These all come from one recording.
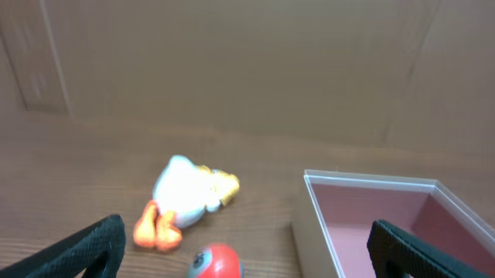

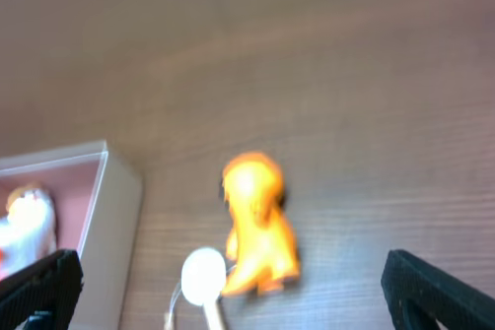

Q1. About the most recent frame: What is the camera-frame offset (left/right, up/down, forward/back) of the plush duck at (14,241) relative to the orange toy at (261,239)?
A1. Left 28.2 centimetres / down 2.4 centimetres / forward 7.8 centimetres

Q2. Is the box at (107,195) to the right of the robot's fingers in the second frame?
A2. No

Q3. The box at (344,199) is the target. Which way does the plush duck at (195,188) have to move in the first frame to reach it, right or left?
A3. Right

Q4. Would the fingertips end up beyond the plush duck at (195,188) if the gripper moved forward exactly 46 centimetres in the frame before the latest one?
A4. Yes

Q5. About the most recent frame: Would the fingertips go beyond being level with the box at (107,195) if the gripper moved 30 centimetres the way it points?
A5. Yes

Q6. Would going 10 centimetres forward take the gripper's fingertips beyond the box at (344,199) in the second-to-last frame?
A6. No

